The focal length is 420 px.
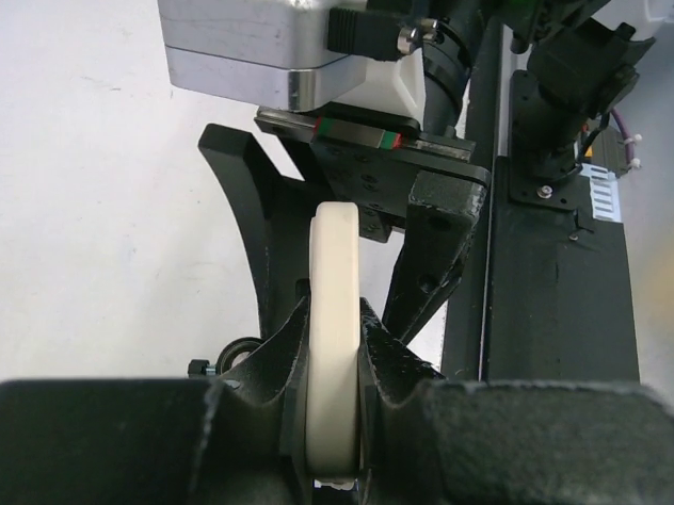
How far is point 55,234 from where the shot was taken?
40.4 centimetres

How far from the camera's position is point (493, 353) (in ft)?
1.171

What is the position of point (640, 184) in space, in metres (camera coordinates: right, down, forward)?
(0.329, -0.073, 0.447)

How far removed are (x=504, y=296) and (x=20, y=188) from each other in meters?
0.493

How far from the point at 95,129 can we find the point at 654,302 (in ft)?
1.972

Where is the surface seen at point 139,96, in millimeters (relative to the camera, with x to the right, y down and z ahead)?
(-232, -183, 491)

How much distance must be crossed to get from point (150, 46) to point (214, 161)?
0.480 metres

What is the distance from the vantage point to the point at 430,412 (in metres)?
0.034

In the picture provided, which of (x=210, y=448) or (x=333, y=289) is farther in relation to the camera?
(x=333, y=289)

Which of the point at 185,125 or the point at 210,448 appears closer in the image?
the point at 210,448

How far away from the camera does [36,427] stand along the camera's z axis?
32 mm

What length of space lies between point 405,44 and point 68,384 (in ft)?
0.319

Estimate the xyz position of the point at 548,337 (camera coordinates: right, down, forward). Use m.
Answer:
(0.186, 0.074, 0.363)

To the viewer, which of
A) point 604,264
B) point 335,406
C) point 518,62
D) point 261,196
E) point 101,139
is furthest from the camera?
point 518,62

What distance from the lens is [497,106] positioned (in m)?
0.495

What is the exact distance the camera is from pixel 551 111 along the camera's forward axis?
40.6 centimetres

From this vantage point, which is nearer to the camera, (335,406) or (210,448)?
(210,448)

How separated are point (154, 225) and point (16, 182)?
0.160 metres

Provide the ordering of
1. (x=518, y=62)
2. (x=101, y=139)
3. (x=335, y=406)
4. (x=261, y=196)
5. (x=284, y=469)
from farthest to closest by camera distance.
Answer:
(x=518, y=62)
(x=101, y=139)
(x=261, y=196)
(x=335, y=406)
(x=284, y=469)

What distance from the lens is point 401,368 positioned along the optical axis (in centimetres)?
8.4

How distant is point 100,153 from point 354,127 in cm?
41.0

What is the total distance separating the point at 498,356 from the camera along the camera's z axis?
35.6 cm

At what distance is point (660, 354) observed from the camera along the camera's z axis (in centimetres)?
36.0
